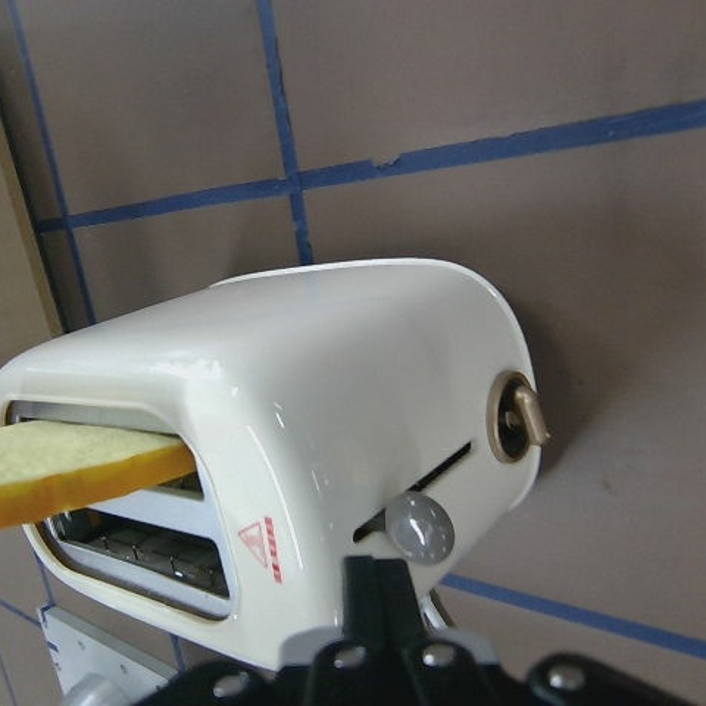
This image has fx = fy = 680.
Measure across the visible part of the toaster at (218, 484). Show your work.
Physical size ≈ 25.6 cm
Endpoints: (34, 547), (532, 378)
Size in pixels = √((532 − 34)² + (547 − 378)²) = 526 px
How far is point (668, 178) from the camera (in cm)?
26.2
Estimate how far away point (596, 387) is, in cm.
30.7
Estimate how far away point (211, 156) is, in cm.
41.4
